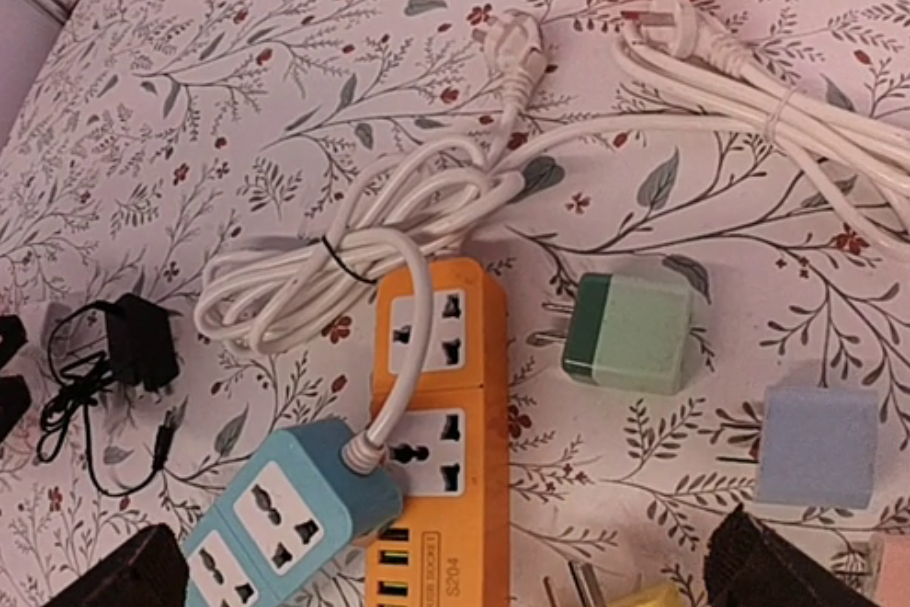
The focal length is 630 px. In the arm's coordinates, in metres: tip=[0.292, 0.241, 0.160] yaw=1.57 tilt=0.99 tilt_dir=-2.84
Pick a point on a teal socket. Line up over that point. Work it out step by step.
Teal socket: pixel (629, 320)
Going straight down, the gripper lands at: (609, 543)
Offset right in the image ≈ 0.020 m
Offset up in the image ≈ 0.080 m
Image right, in the arm's axes = (cos(yaw), sin(yaw)) = (cos(1.57), sin(1.57)) = (0.001, 1.000)
Image up, in the arm's axes = (-sin(yaw), cos(yaw)) = (-1.000, 0.001)
Move = offset right × image right + offset up × image up = 0.020 × (0.001, 1.000) + 0.080 × (-1.000, 0.001) = (-0.080, 0.020) m
New position = tip + move = (0.292, 0.241) + (-0.080, 0.020) = (0.212, 0.261) m
Length of the move = √((-0.080)² + 0.020²) = 0.082 m
Lined up to begin with (within 0.02 m)? 0.082 ≥ 0.02, so no
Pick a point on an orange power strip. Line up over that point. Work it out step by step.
Orange power strip: pixel (438, 567)
Going straight down, the gripper lands at: (609, 543)
Offset right in the image ≈ -0.058 m
Offset up in the image ≈ -0.005 m
Image right, in the arm's axes = (cos(yaw), sin(yaw)) = (cos(1.57), sin(1.57)) = (0.001, 1.000)
Image up, in the arm's axes = (-sin(yaw), cos(yaw)) = (-1.000, 0.001)
Move = offset right × image right + offset up × image up = -0.058 × (0.001, 1.000) + (-0.005) × (-1.000, 0.001) = (0.005, -0.058) m
New position = tip + move = (0.292, 0.241) + (0.005, -0.058) = (0.297, 0.183) m
Length of the move = √(0.005² + (-0.058)²) = 0.058 m
Lined up to begin with (within 0.02 m)? 0.058 ≥ 0.02, so no
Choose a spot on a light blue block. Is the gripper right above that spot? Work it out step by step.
Light blue block: pixel (817, 457)
Going straight down, the gripper lands at: (609, 543)
Offset right in the image ≈ 0.079 m
Offset up in the image ≈ 0.018 m
Image right, in the arm's axes = (cos(yaw), sin(yaw)) = (cos(1.57), sin(1.57)) = (0.001, 1.000)
Image up, in the arm's axes = (-sin(yaw), cos(yaw)) = (-1.000, 0.001)
Move = offset right × image right + offset up × image up = 0.079 × (0.001, 1.000) + 0.018 × (-1.000, 0.001) = (-0.018, 0.079) m
New position = tip + move = (0.292, 0.241) + (-0.018, 0.079) = (0.274, 0.320) m
Length of the move = √((-0.018)² + 0.079²) = 0.081 m
Lined up (within 0.02 m)? 0.081 ≥ 0.02, so no
